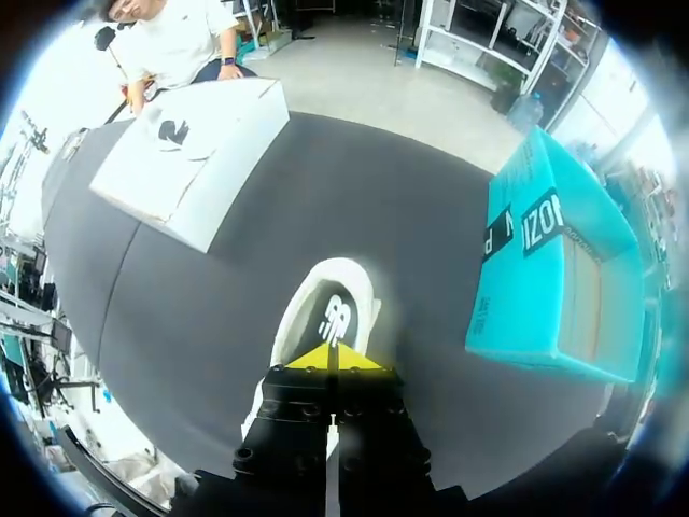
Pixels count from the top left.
<question>farther from camera: point 218,173 than point 491,106? Write 1 for yes and 0 for no.</question>
<answer>0</answer>
<question>distance camera point 306,124
(in mm) Digits only.</question>
<answer>359</answer>
<question>Which sits further from the lens, point 212,229 or point 393,139?</question>
<answer>point 393,139</answer>
<question>What distance separates point 494,144 from the camera? (in mm) Digits only.</question>
<answer>1300</answer>
<question>Let me know the depth of point 503,122. (in mm) Digits only.</question>
<answer>1392</answer>
